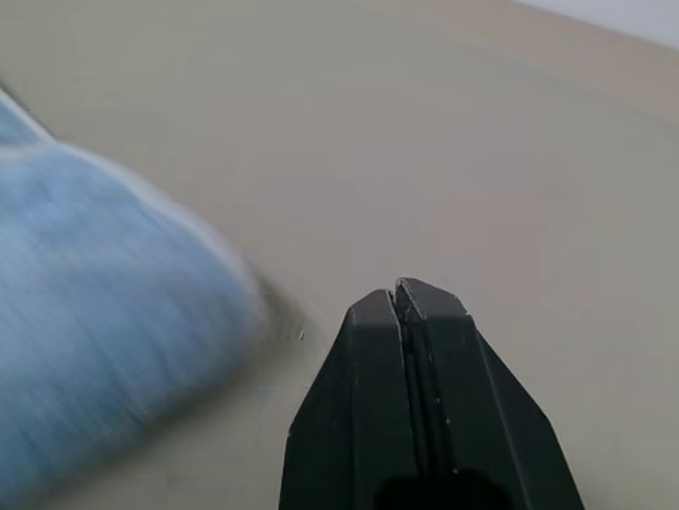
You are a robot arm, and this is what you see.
How far back from the lens is point [329, 490]? Roughly is fine.
0.06 m
how far is point [40, 122] from point [491, 381] in real life
Roughly is fine.
0.27 m
From where the camera stands, is point [477, 349] or point [300, 326] closer?
point [477, 349]
depth of point [373, 328]
Roughly is fine.
0.07 m
Distance of point [329, 490] relative to point [462, 362]? Roughly is fine.
0.02 m
